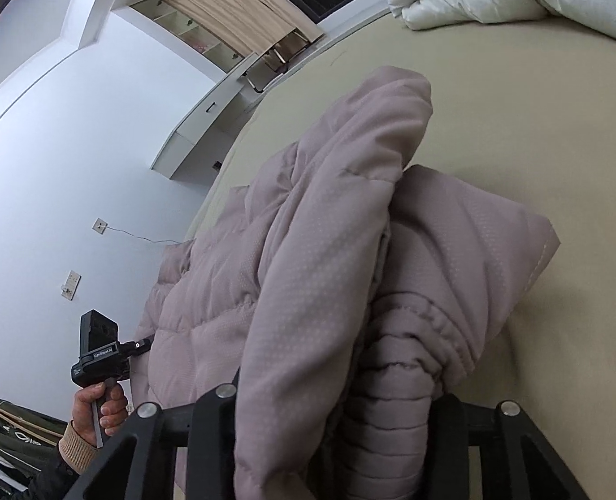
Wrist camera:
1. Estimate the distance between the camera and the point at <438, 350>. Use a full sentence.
Looking through the camera, the point at <438, 350> is about 6.6 centimeters away.
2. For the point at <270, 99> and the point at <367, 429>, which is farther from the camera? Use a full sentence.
Of the point at <270, 99> and the point at <367, 429>, the one sitting further away is the point at <270, 99>.
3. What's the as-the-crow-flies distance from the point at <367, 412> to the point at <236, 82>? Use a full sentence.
Between the point at <367, 412> and the point at <236, 82>, the distance is 242.9 centimeters.
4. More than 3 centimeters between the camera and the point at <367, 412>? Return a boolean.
True
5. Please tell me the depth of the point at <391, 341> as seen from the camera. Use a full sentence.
Looking through the camera, the point at <391, 341> is about 6.8 centimeters away.
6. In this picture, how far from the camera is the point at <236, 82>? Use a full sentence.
Looking through the camera, the point at <236, 82> is about 192.5 centimeters away.
